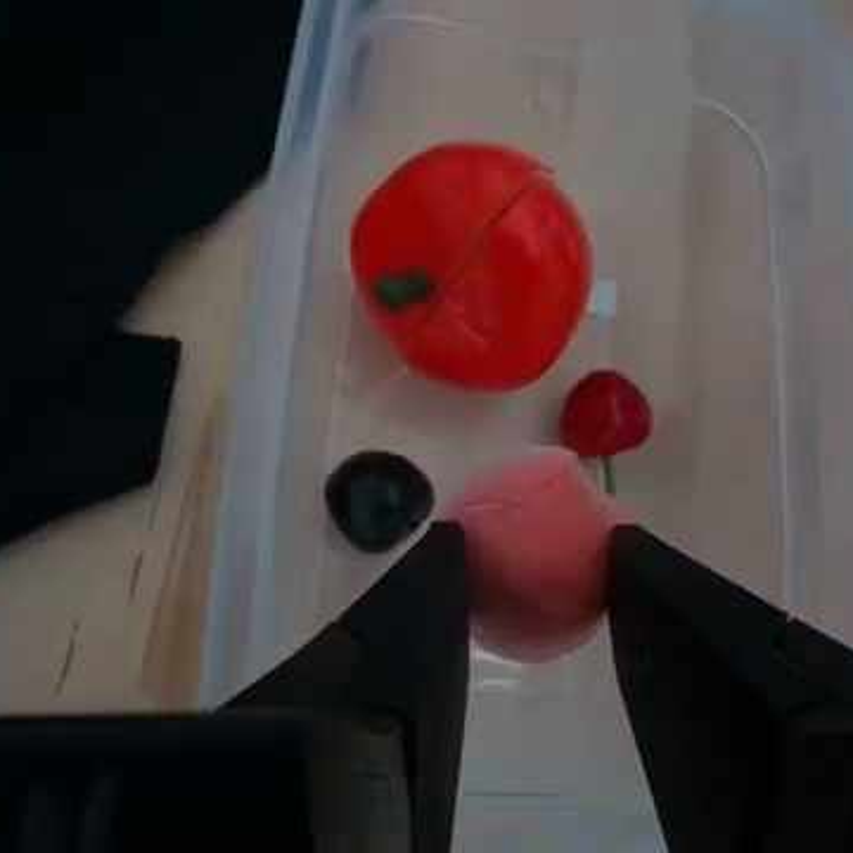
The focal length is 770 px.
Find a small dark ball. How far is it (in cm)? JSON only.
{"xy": [377, 496], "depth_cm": 18.5}
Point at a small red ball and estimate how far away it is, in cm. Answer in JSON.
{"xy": [607, 413], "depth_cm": 20.1}
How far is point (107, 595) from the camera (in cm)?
17.3
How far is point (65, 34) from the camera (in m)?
0.202
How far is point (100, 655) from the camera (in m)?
0.170
